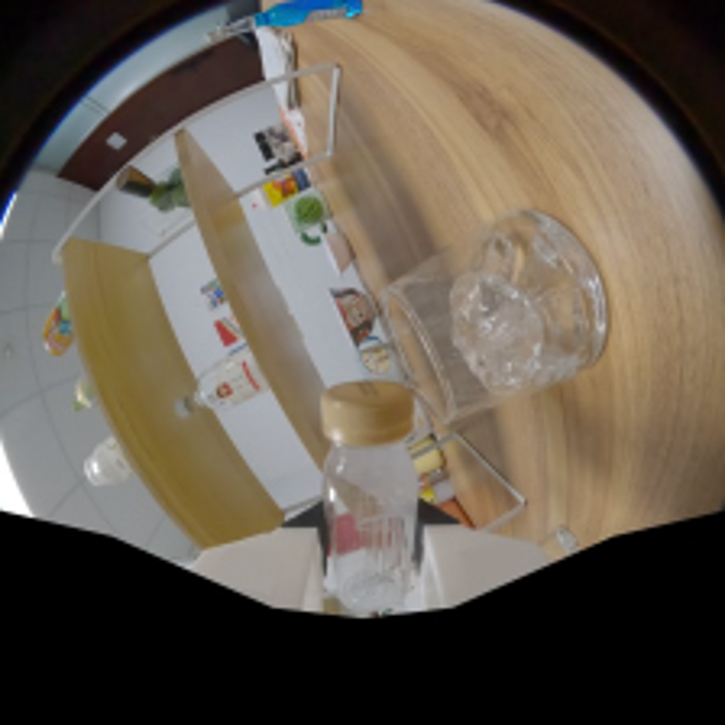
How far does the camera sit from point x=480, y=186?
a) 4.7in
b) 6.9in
a
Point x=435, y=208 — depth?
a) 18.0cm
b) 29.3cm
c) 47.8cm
a
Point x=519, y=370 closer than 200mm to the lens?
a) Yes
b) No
a
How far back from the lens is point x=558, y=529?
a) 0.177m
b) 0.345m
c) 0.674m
a
